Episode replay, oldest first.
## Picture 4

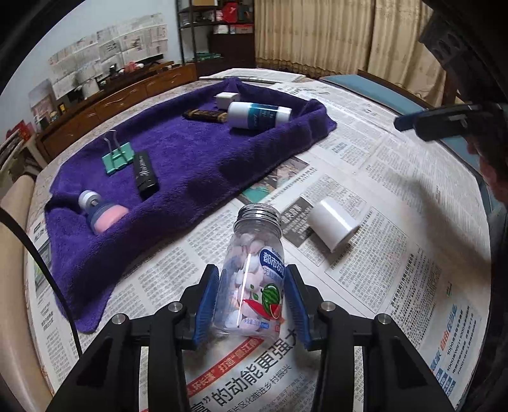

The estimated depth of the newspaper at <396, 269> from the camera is 12.4 cm.
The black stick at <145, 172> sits 17.2 cm from the camera.
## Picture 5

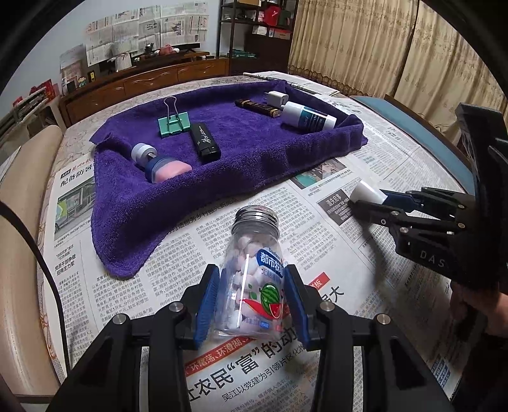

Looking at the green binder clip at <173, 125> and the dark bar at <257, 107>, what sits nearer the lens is the green binder clip.
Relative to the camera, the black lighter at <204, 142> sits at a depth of 19.4 cm.
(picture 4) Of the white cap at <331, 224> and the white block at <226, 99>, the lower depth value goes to the white cap.
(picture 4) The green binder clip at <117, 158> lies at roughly 19.4 cm from the camera.
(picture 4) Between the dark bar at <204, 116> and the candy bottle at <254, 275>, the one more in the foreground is the candy bottle.
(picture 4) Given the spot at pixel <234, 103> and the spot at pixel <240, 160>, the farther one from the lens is the spot at pixel <234, 103>.
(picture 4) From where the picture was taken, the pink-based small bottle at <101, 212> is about 13.2 cm away.
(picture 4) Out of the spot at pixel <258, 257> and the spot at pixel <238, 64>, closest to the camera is the spot at pixel <258, 257>.
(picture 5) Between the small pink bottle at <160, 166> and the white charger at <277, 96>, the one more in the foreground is the small pink bottle.
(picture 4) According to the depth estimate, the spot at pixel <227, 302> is 8.6 cm from the camera.
